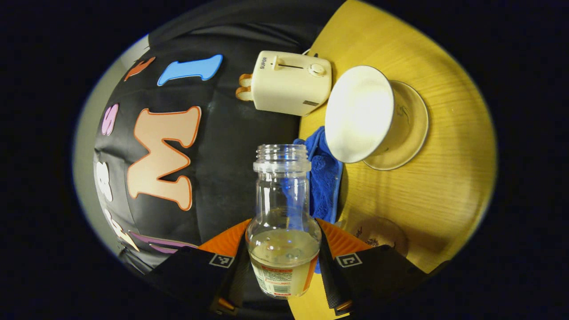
(1) How distant is pixel (234, 93) from pixel (197, 141)?
Options: 13.8 inches | 23.0 inches | 8.2 inches | 4.9 inches
Solution: 8.2 inches
(2) farther from camera: pixel (275, 171) or pixel (197, 141)?
Options: pixel (197, 141) | pixel (275, 171)
Solution: pixel (197, 141)
(3) How far is pixel (234, 93) from me, looking through this camera?
Options: 9.6 inches | 25.3 inches | 15.5 inches | 5.9 inches
Solution: 15.5 inches
(4) the depth at pixel (206, 230)?
Options: 9.3 inches | 28.6 inches | 5.3 inches | 16.3 inches
Solution: 16.3 inches
(5) Tell me the distance from the viewpoint to pixel (233, 235).
Options: 3.6 inches | 2.1 inches
Solution: 3.6 inches
(6) Give me the direct distance from pixel (186, 173) to pixel (275, 171).
Options: 16.7 inches | 10.4 inches
Solution: 16.7 inches
(7) depth from camera for pixel (186, 173)
Options: 14.7 inches | 8.7 inches
Solution: 14.7 inches
